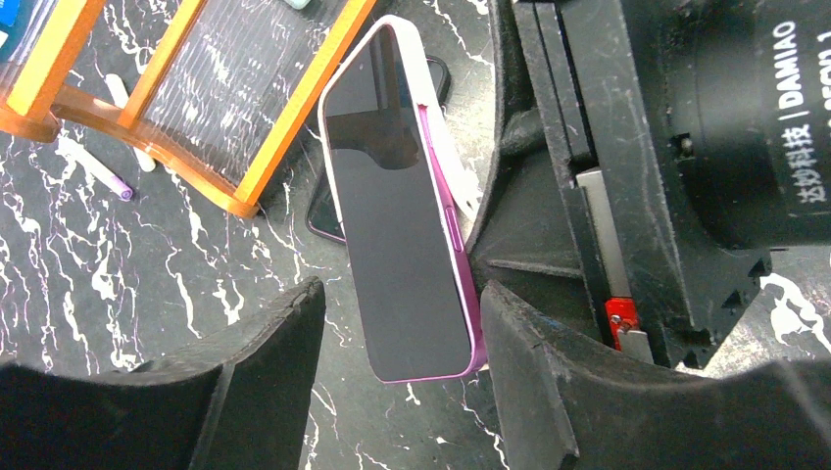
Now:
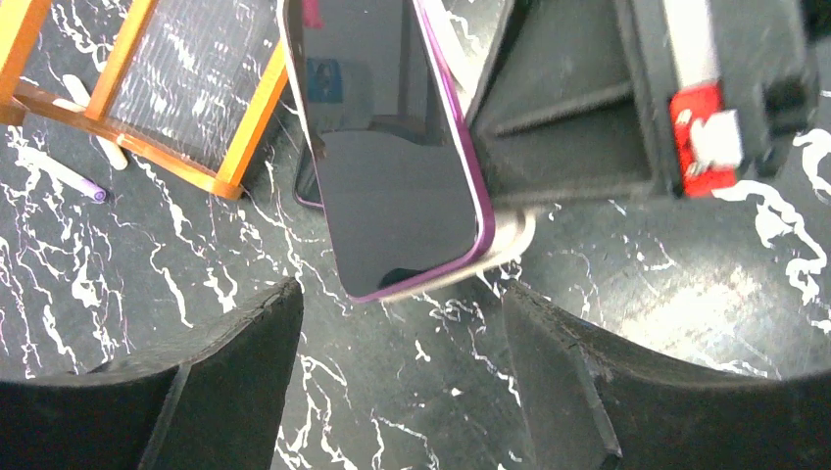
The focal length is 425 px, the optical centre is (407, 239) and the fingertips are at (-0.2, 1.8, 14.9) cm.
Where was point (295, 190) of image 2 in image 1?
[308, 216]
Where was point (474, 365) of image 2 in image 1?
[462, 417]
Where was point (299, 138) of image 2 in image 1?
[318, 164]
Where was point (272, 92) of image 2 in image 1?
[298, 114]
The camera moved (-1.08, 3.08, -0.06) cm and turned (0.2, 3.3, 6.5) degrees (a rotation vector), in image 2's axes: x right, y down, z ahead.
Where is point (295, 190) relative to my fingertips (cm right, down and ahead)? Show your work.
Same point in image 1: (308, 216)
Lens distortion: small
Without the rotation = (308, 216) rotated by (-0.2, -3.3, -6.5) degrees = (280, 230)
Parallax in y = 230 - 190 = 40 px
Pixels from centre = 230 - 239 = -9 px
Depth = (focal length × move down - pixels from centre × move ahead) / parallax = (425 × 3.08 - (-9) × (-0.06)) / 40 = (1309 - 0.54) / 40 = 1308.46 / 40 = 32.7 cm
Right of the camera = (x - centre x) × depth / focal length = (295 - 407) × 32.7 / 425 = -8.6 cm
Down from the camera = (y - centre y) × depth / focal length = (190 - 239) × 32.7 / 425 = -3.8 cm
From the fingertips = (right, down, depth) - fingertips = (-8.6, -3.8, 32.7) - (-0.2, 1.8, 14.9) = (-8.4, -5.6, 17.8) cm
Would closing now pinch that exact spot? no
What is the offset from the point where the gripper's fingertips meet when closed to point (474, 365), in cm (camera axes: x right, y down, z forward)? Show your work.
Same point in image 1: (462, 417)
Lens distortion: small
Without the rotation = (462, 417) rotated by (-0.2, -3.3, -6.5) degrees = (457, 412)
Parallax in y = 412 - 365 = 47 px
Pixels from centre = 412 - 239 = 173 px
Depth = (focal length × move down - pixels from centre × move ahead) / parallax = (425 × 3.08 - 173 × (-0.06)) / 47 = (1309 - (-10.38)) / 47 = 1319.38 / 47 = 28.1 cm
Right of the camera = (x - centre x) × depth / focal length = (474 - 407) × 28.1 / 425 = 4.4 cm
Down from the camera = (y - centre y) × depth / focal length = (365 - 239) × 28.1 / 425 = 8.3 cm
From the fingertips = (right, down, depth) - fingertips = (4.4, 8.3, 28.1) - (-0.2, 1.8, 14.9) = (4.6, 6.5, 13.2) cm
Would closing now pinch that exact spot? no
